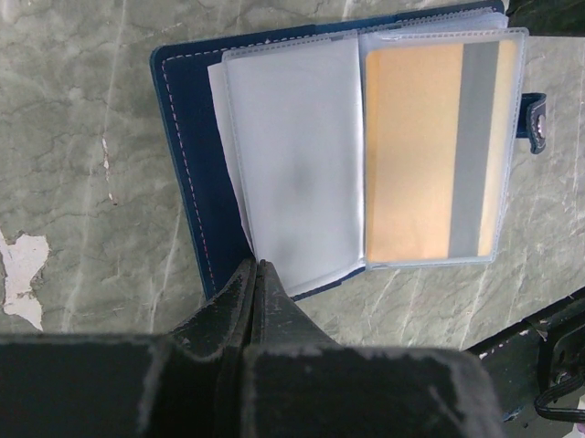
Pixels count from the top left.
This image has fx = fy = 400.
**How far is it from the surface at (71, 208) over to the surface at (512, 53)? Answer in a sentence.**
My estimate is 16.3 centimeters.

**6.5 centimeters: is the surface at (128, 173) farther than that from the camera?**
Yes

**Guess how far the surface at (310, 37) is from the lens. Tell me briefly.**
13.8 centimeters, roughly.

